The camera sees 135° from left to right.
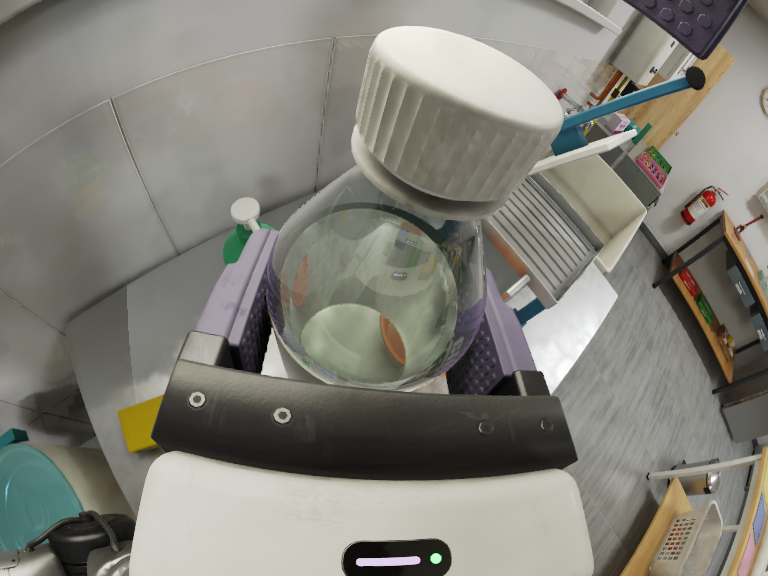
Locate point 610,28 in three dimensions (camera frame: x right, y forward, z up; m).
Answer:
(0.676, 0.585, 0.775)

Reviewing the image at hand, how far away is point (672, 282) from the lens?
233.6 centimetres

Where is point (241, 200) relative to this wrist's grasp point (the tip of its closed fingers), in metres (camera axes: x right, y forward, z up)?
(-0.158, 0.212, 0.099)

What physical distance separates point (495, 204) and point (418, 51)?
29mm

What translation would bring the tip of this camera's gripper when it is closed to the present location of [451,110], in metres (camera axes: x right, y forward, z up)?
(0.015, -0.096, 0.020)

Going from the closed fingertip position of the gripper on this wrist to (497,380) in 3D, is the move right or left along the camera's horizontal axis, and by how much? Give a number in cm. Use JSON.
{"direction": "right", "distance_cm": 4.0}

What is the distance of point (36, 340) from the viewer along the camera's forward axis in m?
0.357

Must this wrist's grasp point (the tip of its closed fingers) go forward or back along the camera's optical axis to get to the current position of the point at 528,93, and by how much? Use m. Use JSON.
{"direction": "back", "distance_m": 0.090}

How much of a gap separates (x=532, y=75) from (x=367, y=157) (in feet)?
0.114

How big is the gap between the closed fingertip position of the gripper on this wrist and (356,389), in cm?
6.9

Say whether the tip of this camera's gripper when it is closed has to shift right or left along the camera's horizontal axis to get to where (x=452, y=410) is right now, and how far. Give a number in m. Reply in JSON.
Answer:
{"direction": "right", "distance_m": 0.021}

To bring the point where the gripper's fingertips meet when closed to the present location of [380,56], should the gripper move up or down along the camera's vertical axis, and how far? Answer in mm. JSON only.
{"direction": "up", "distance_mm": 30}

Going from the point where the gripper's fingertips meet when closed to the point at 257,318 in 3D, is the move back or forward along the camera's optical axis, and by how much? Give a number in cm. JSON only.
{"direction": "back", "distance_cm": 3.7}

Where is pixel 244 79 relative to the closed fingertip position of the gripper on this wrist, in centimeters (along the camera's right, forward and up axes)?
(-17.5, 20.6, 26.9)

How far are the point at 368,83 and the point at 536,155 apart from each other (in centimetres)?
2.7

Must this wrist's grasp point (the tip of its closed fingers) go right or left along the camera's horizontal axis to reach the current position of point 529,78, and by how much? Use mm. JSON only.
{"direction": "right", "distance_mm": 32}

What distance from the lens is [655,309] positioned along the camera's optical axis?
6.792 ft

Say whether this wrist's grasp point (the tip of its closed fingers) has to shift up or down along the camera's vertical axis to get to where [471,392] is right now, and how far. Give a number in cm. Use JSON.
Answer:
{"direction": "down", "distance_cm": 3.7}

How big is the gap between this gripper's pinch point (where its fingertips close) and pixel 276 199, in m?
0.530

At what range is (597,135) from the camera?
54.52 inches
